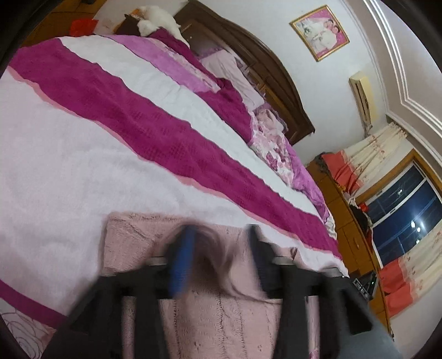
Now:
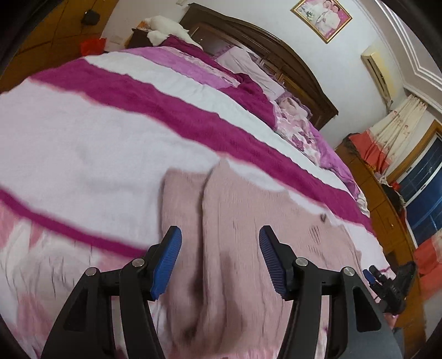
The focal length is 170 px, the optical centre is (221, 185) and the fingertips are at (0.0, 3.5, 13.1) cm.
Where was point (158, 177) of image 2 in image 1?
[101, 218]
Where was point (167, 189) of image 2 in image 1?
[108, 243]
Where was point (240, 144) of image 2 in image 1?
[209, 164]
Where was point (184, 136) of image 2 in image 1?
[141, 154]
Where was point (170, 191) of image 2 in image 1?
[112, 247]
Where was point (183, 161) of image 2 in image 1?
[134, 192]
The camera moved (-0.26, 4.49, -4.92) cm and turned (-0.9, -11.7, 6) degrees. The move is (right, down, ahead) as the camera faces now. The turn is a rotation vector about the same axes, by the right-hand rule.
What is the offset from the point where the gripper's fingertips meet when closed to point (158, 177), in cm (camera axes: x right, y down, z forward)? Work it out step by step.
Match in image 1: (101, 218)
Lens distortion: too large to triangulate
Estimated depth ≈ 18.2 cm
Right of the camera ≈ -7.0 cm
Down from the camera ≈ -1.0 cm
From the fingertips = (right, down, depth) − fingertips = (-7.0, -1.0, 18.2) − (0.0, 3.5, 13.1) = (-7.0, -4.5, 5.1) cm
Would the fingertips close on that exact spot? no
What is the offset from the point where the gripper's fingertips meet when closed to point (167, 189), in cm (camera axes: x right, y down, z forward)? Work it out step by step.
Match in image 1: (108, 243)
Lens distortion: too large to triangulate
Estimated depth ≈ 16.5 cm
Right of the camera ≈ -5.4 cm
Down from the camera ≈ 0.3 cm
From the fingertips = (right, down, depth) − fingertips = (-5.4, 0.3, 16.5) − (0.0, 3.5, 13.1) = (-5.4, -3.2, 3.4) cm
Would the fingertips close on that exact spot? no
